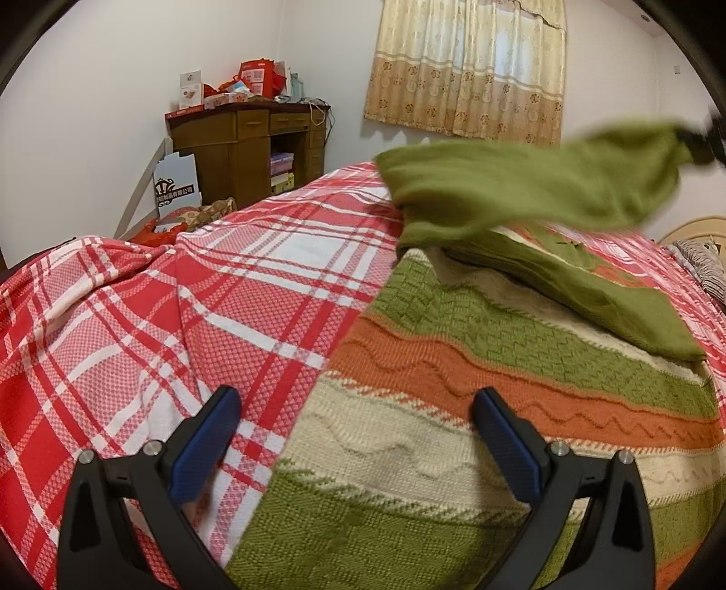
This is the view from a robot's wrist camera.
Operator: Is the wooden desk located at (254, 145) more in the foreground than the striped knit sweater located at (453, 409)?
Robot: nope
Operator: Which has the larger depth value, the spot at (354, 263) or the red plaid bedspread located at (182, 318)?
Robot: The spot at (354, 263) is the more distant one.
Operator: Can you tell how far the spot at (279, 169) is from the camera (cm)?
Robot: 157.1 cm.
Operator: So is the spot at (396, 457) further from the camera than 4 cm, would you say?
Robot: yep
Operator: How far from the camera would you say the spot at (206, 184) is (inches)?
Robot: Maybe 49.4 in.
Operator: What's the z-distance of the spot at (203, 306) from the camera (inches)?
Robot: Somewhere near 5.2 in.
